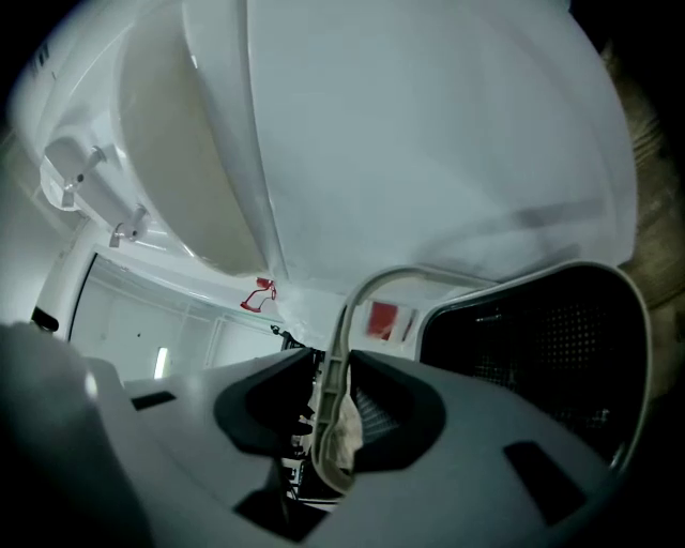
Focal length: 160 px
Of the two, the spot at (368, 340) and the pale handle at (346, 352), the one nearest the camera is the pale handle at (346, 352).
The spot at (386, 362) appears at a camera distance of 0.07 meters.
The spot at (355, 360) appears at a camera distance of 0.09 meters.
